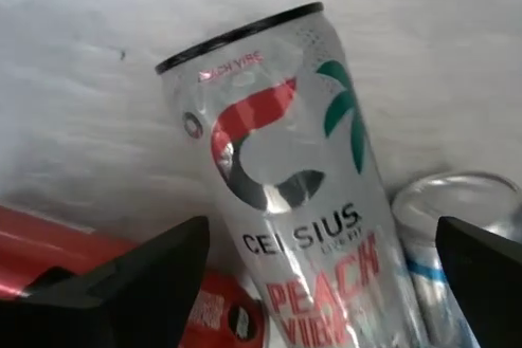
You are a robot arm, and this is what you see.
[request] Is the silver peach-flavoured can seen at [291, 189] higher or lower than the gripper's aim point in the wrist camera, and by what distance? Measure in cm. Answer in JSON. Count up as positive.
[reply] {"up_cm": 2.0}
[request] How far should you strafe to line up with the silver peach-flavoured can seen at [291, 189]? Measure in cm. Answer in JSON. Use signs: + is right.
[reply] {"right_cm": -0.9}
